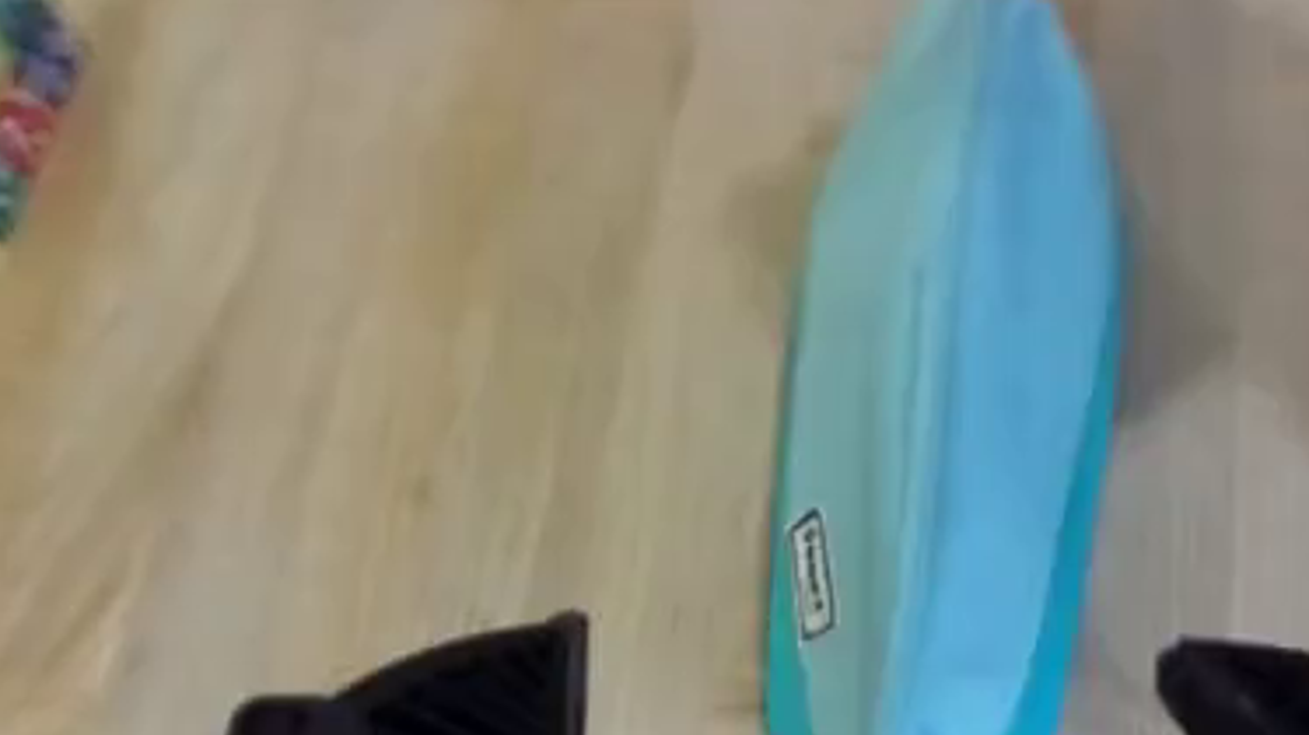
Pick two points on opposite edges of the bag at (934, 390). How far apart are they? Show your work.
True size ≈ 8.9 cm
Edge pixels: (785, 374), (1112, 411)
Size in pixels = √((1112 − 785)² + (411 − 374)²) = 329 px
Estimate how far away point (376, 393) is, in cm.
42.1
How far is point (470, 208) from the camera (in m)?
0.438
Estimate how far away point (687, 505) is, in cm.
39.1
